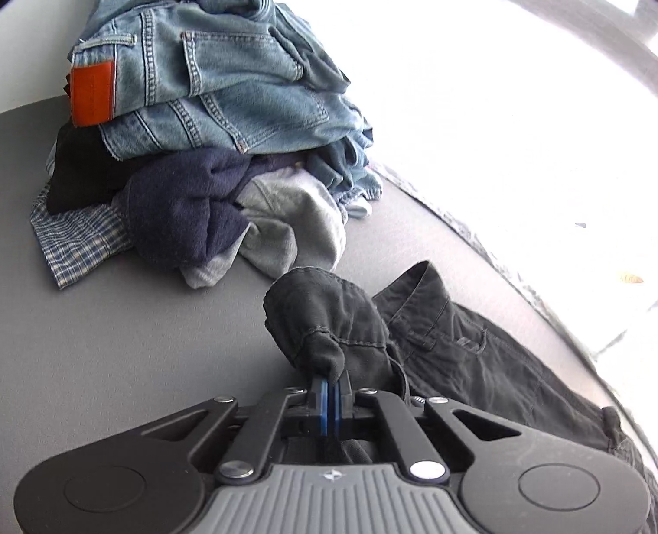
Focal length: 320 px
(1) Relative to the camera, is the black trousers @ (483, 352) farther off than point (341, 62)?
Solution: No.
